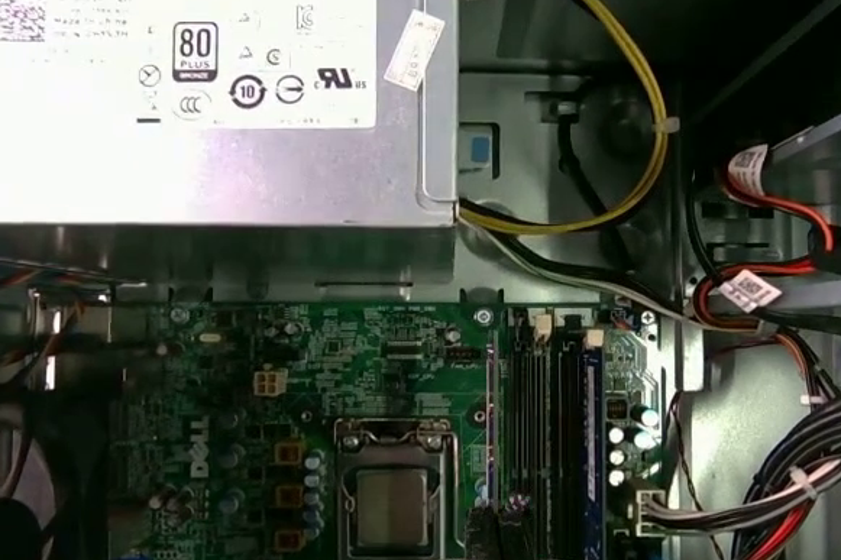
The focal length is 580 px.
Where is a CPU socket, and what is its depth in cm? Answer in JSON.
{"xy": [397, 465], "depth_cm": 24.5}
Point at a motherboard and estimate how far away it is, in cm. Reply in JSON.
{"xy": [300, 447], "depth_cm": 24.3}
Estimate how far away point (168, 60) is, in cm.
11.1
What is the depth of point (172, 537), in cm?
24.6
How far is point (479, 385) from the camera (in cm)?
25.3
